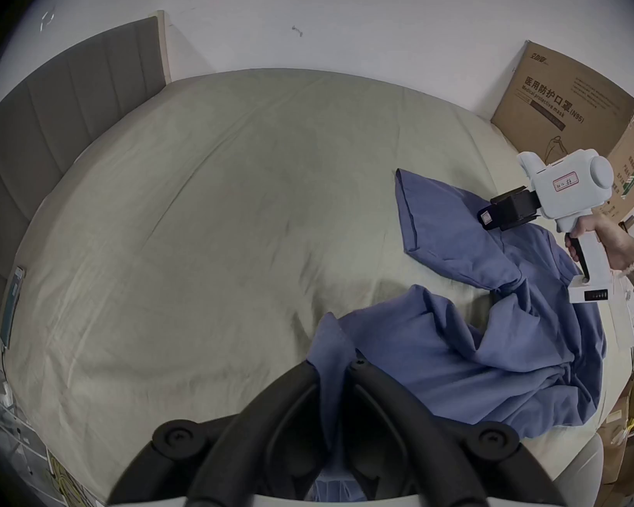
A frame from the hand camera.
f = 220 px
the surface at (x=520, y=235) distance from lens (m) = 0.25
the surface at (x=286, y=133) distance from lens (m) = 0.34
the surface at (x=299, y=177) distance from lens (m) = 0.27
the surface at (x=198, y=106) distance from lens (m) = 0.42
